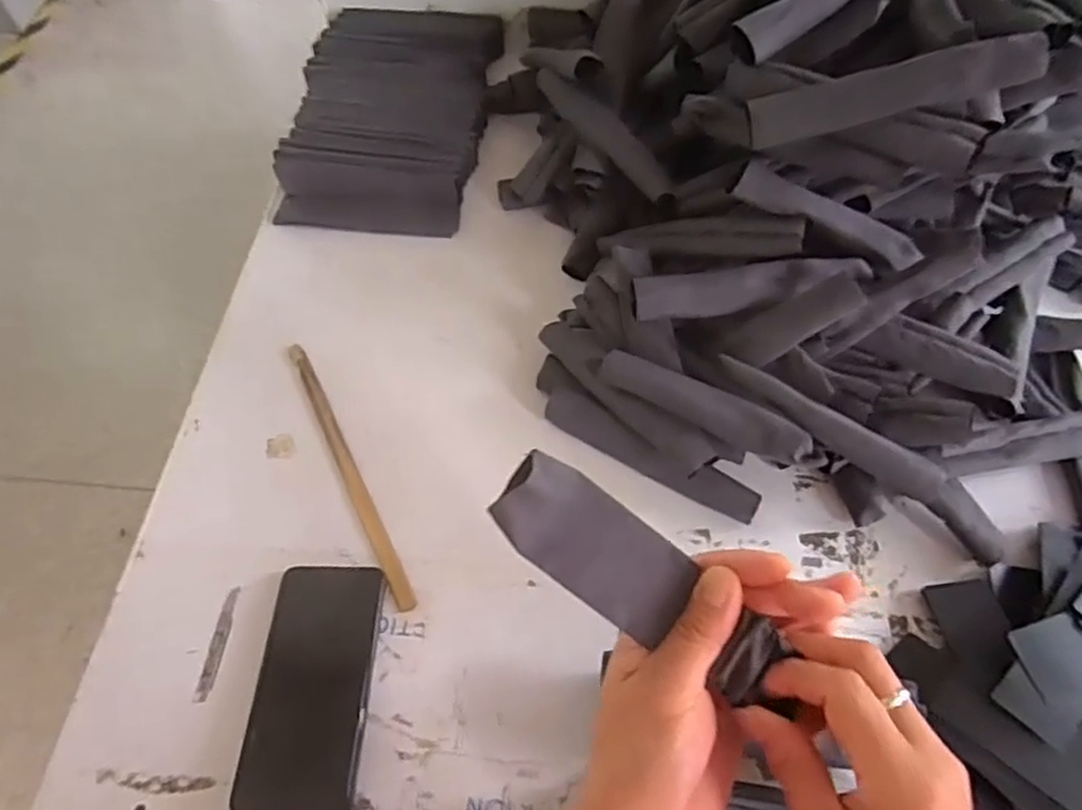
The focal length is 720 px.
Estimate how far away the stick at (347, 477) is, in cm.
59.2
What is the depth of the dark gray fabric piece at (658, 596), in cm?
31.7
